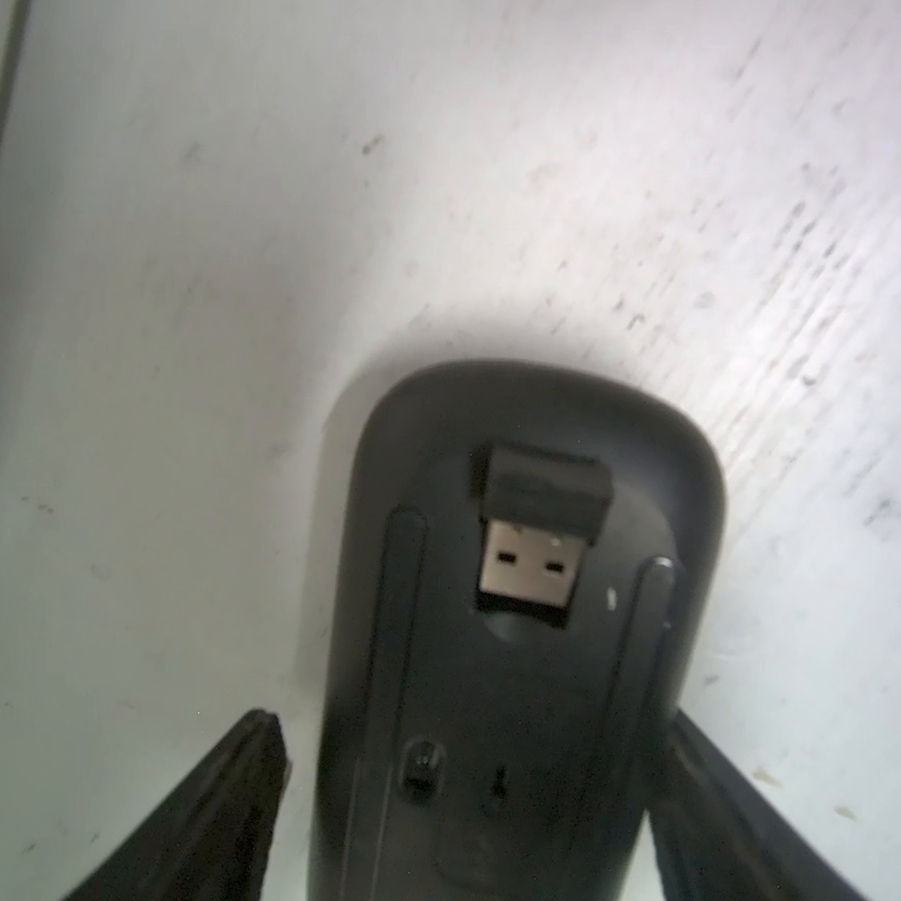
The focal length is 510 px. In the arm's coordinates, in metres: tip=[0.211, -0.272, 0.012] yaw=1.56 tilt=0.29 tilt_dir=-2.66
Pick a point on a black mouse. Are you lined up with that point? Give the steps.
Black mouse: pixel (522, 703)
Spot straight below the gripper: (465, 731)
Gap right in the image ≈ 0.011 m
Gap up in the image ≈ 0.020 m
Image right, in the arm's axes = (cos(yaw), sin(yaw)) = (cos(1.56), sin(1.56)) = (0.011, 1.000)
Image up, in the arm's axes = (-sin(yaw), cos(yaw)) = (-1.000, 0.011)
Move = gap right × image right + gap up × image up = 0.011 × (0.011, 1.000) + 0.020 × (-1.000, 0.011) = (-0.020, 0.011) m
Goal = tip + move = (0.211, -0.272) + (-0.020, 0.011) = (0.191, -0.261) m
Length of the move = √((-0.020)² + 0.011²) = 0.023 m
Lined up (within 0.02 m)? 0.023 ≥ 0.02, so no
